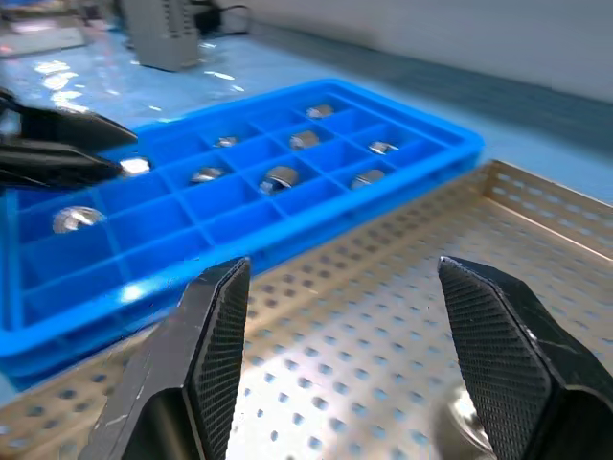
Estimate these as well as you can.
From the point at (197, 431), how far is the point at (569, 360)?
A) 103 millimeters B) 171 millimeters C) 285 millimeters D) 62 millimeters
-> D) 62 millimeters
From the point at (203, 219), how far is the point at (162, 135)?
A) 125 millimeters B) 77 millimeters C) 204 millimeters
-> A) 125 millimeters
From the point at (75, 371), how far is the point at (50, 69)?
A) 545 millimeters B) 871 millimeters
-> B) 871 millimeters
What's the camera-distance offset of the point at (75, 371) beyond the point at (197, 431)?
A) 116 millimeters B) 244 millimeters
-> A) 116 millimeters
